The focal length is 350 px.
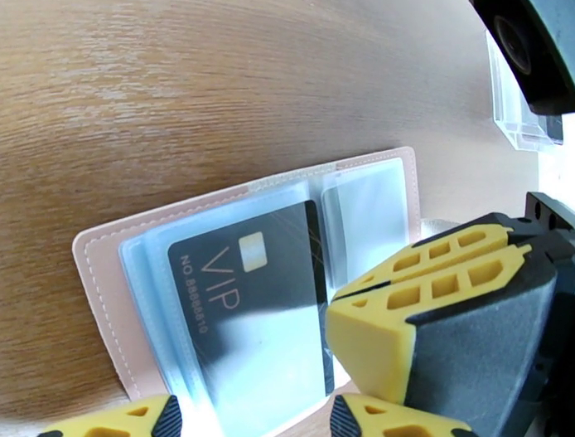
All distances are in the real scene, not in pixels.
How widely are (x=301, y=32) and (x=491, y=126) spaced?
22.2 cm

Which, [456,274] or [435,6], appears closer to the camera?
[456,274]

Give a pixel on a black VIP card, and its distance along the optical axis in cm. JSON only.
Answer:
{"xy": [247, 290], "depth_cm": 11.5}

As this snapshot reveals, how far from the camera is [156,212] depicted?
0.098 metres

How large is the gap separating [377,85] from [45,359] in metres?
0.176

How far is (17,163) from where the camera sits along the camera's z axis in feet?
0.236

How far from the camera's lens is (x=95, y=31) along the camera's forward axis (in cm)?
8.1

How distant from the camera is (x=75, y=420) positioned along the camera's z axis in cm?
6.1

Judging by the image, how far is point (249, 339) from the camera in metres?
0.117

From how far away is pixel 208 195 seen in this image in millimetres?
108

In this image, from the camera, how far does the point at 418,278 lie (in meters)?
0.089

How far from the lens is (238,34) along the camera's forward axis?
11.0 cm

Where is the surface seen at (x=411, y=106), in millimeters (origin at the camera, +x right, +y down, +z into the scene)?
(69, -62, 176)

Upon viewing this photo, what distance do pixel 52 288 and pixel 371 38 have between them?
171mm

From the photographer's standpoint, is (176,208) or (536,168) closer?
(176,208)

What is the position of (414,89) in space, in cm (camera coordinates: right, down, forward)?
(7.3, -7.3, 17.7)

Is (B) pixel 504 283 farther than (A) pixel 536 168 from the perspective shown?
No

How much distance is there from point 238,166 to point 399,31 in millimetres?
132
